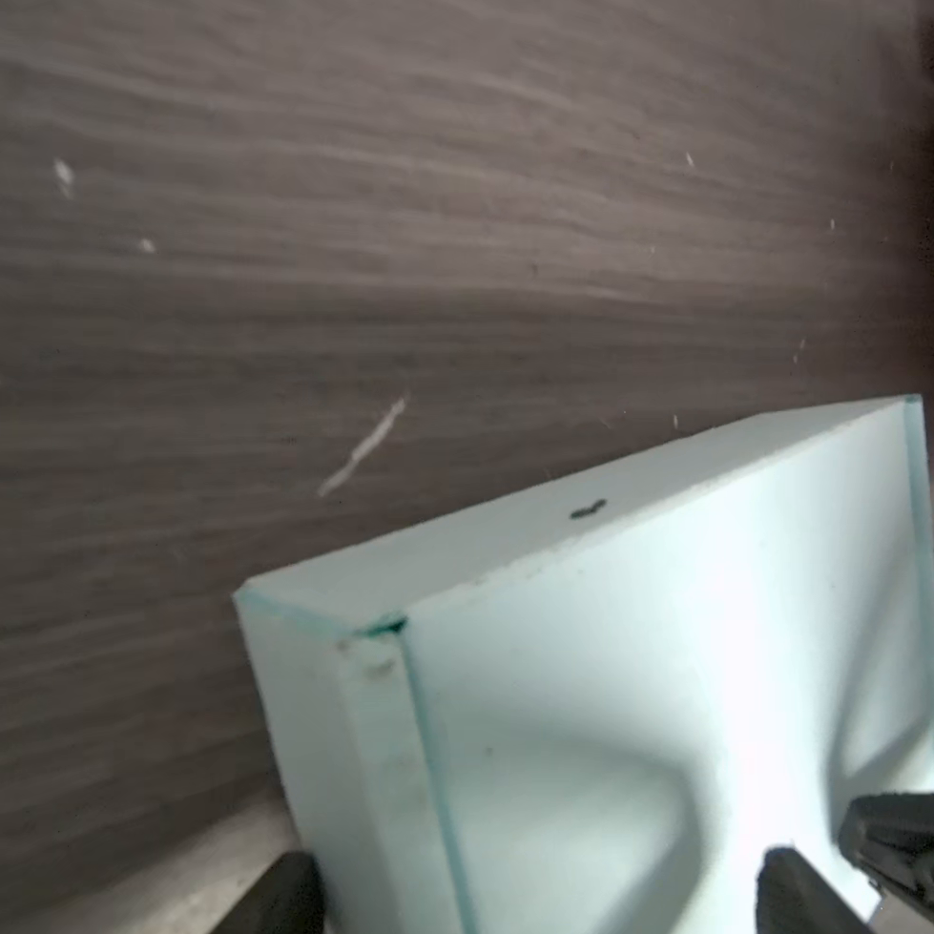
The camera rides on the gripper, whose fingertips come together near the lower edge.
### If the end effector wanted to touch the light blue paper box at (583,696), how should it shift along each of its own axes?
0.8 centimeters to the right, 2.8 centimeters up and 0.7 centimeters forward.

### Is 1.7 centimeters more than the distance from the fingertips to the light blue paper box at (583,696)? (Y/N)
N.

